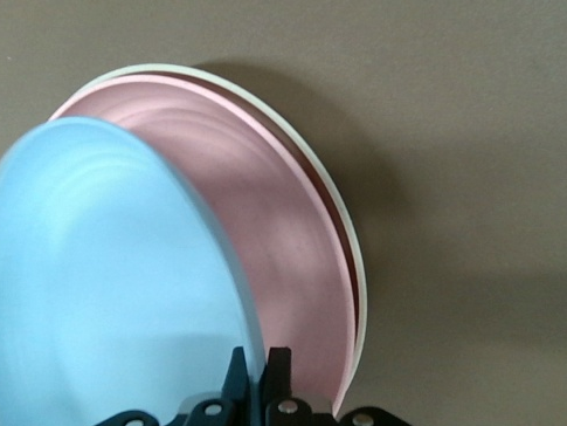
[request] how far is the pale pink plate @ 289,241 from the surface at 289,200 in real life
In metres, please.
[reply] Estimated: 0.017 metres.
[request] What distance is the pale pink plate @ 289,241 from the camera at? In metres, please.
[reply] I'd estimate 0.185 metres.
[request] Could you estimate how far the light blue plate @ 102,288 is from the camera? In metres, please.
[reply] About 0.203 metres from the camera.
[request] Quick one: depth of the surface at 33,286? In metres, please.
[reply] About 0.219 metres.
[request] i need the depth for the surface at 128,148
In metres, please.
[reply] The surface at 128,148 sits about 0.176 metres away.
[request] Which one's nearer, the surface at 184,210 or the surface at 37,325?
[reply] The surface at 184,210, I think.
